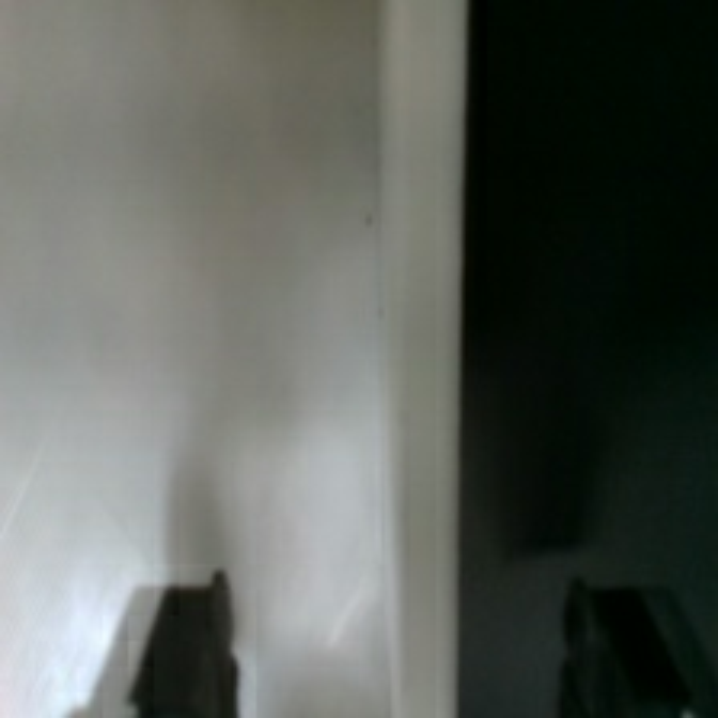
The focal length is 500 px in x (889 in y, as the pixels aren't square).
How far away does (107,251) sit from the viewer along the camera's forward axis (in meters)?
0.078

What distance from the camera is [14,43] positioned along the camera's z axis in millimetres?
73

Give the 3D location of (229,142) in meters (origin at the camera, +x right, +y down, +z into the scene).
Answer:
(-0.020, -0.018, 0.077)

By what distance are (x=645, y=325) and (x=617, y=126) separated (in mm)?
20

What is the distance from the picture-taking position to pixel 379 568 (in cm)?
8.6

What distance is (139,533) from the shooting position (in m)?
0.086

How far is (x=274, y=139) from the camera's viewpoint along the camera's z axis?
3.03 inches

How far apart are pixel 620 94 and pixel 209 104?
64 mm

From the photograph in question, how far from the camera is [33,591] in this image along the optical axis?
0.285 ft

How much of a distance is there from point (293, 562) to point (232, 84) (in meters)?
0.046

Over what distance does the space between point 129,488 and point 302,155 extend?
4.3cm

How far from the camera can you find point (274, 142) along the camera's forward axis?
0.253 ft

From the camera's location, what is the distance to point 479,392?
0.258ft

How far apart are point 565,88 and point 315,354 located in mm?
46

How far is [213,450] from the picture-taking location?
0.277ft

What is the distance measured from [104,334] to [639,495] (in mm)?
92

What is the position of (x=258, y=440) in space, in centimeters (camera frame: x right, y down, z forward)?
(-1.8, 0.8, 8.5)

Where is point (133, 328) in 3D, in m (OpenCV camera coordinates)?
(-0.037, -0.002, 0.080)
